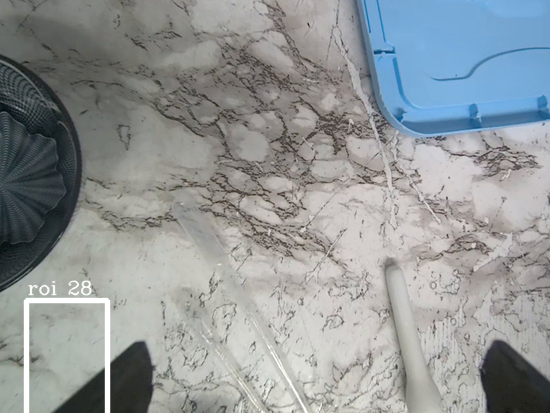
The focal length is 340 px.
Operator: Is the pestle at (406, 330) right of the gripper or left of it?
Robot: Easy: right.
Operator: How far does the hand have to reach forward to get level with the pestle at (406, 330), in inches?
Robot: 4.2 inches.
